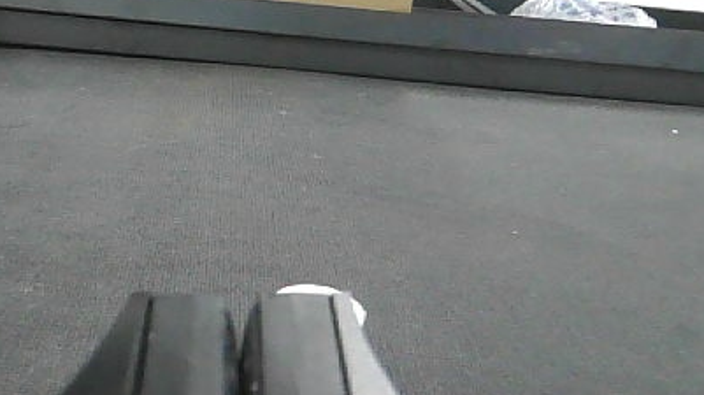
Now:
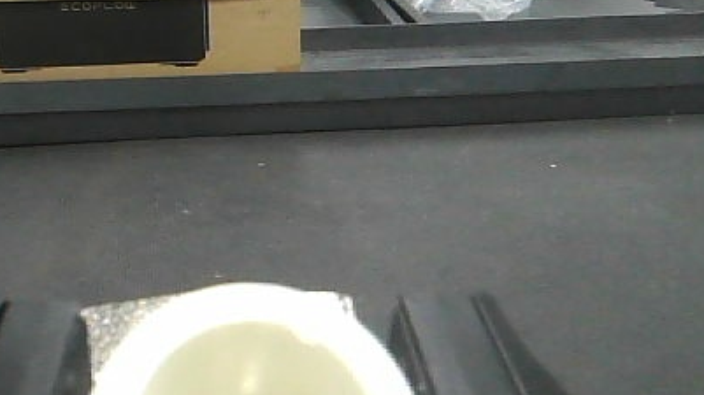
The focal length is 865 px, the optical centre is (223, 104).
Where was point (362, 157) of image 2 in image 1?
[468, 103]
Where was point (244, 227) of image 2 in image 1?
[344, 131]
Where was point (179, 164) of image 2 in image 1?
[278, 84]
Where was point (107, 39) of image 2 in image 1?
out of view
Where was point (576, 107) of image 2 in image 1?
[700, 93]
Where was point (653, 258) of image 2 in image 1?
out of view
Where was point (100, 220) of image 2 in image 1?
[197, 108]
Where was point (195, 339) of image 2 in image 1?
out of view
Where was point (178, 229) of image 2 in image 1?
[275, 123]
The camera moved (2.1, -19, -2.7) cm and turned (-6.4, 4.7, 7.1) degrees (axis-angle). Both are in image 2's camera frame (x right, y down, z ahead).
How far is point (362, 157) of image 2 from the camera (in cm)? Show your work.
In image 1: (468, 103)
Lens distortion: small
Corrected for the turn = (468, 103) rotated by (6.4, -4.7, -7.1) degrees = (387, -19)
Disparity in y = -19 - 157 = -176 px
Pixels from centre = -19 - 104 = -123 px
Depth = (focal length * move down - pixels from centre * move ahead) / disparity = (865 * (-19) - (-123) * (-2.7)) / (-176) = (-16435 - 332.1) / (-176) = -16767.1 / (-176) = 95.3 cm
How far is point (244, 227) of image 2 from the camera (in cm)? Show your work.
In image 1: (344, 131)
Lens distortion: small
Corrected for the turn = (344, 131) rotated by (6.4, -4.7, -7.1) degrees = (269, 24)
Disparity in y = 24 - 227 = -203 px
Pixels from centre = 24 - 104 = -80 px
Depth = (focal length * move down - pixels from centre * move ahead) / disparity = (865 * (-19) - (-80) * (-2.7)) / (-203) = (-16435 - 216) / (-203) = -16651 / (-203) = 82.0 cm
